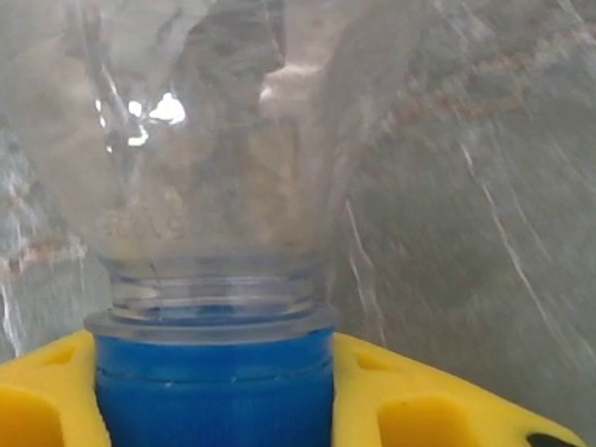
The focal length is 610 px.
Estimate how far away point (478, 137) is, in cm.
10.2
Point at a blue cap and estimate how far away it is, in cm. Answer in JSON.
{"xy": [213, 422], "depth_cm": 6.4}
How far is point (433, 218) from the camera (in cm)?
10.1
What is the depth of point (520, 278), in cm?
9.6
